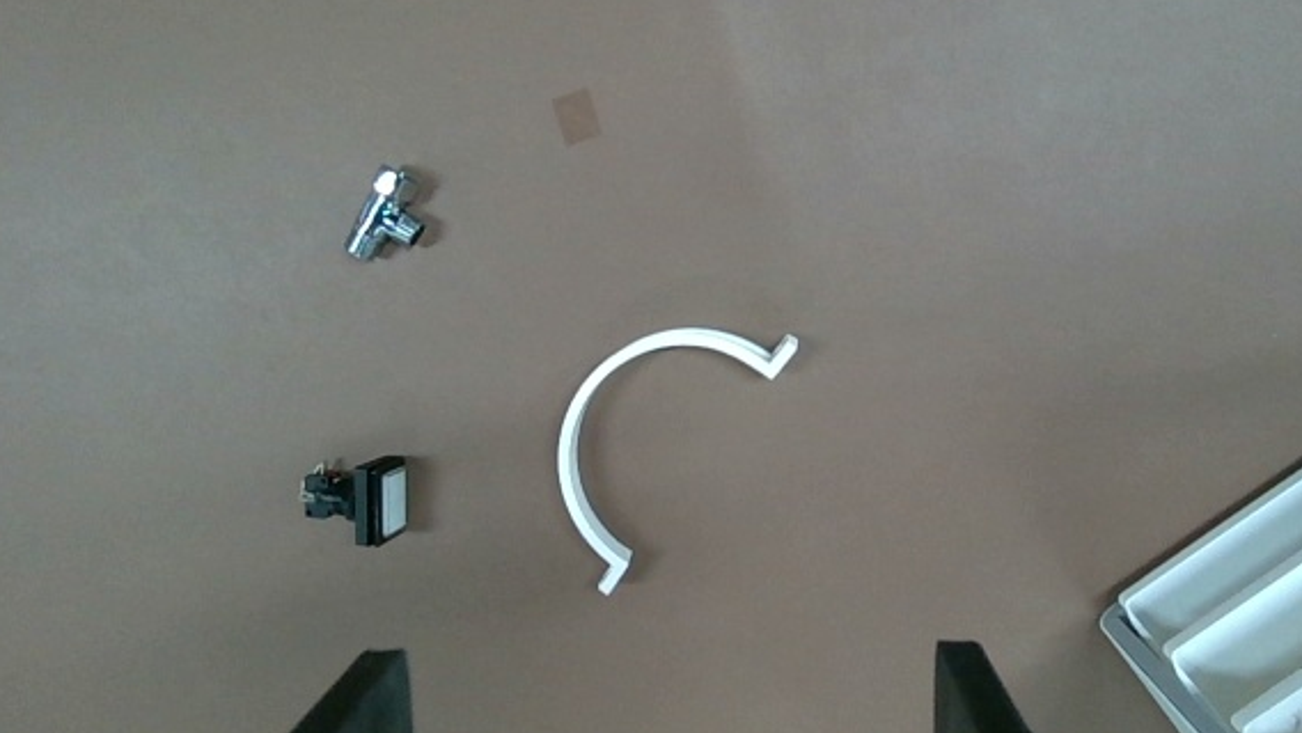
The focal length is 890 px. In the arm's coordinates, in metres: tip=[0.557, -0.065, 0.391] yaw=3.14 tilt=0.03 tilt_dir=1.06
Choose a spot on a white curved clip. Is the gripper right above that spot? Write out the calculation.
White curved clip: at (734, 347)
Spot straight below the gripper: (728, 356)
Gap right in the picture ~ 0.004 m
Gap up in the picture ~ 0.006 m
Picture right, in the arm's axes = (cos(yaw), sin(yaw)) = (cos(3.14), sin(3.14)) = (-1.000, 0.002)
Picture up, in the arm's axes = (-sin(yaw), cos(yaw)) = (-0.002, -1.000)
Move = gap right * picture right + gap up * picture up = 0.004 * (-1.000, 0.002) + 0.006 * (-0.002, -1.000) = (-0.004, -0.006) m
Goal = tip + move = (0.557, -0.065) + (-0.004, -0.006) = (0.553, -0.071) m
Length of the move = sqrt((-0.004)**2 + (-0.006)**2) = 0.007 m
Lined up (within 0.02 m)? 0.007 < 0.02, so yes
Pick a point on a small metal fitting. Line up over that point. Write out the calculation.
Small metal fitting: at (383, 221)
Spot straight below the gripper: (728, 356)
Gap right in the picture ~ -0.208 m
Gap up in the picture ~ 0.087 m
Picture right, in the arm's axes = (cos(yaw), sin(yaw)) = (cos(3.14), sin(3.14)) = (-1.000, 0.002)
Picture up, in the arm's axes = (-sin(yaw), cos(yaw)) = (-0.002, -1.000)
Move = gap right * picture right + gap up * picture up = -0.208 * (-1.000, 0.002) + 0.087 * (-0.002, -1.000) = (0.208, -0.087) m
Goal = tip + move = (0.557, -0.065) + (0.208, -0.087) = (0.765, -0.152) m
Length of the move = sqrt(0.208**2 + (-0.087)**2) = 0.225 m
Already lined up (within 0.02 m)? 0.225 >= 0.02, so no
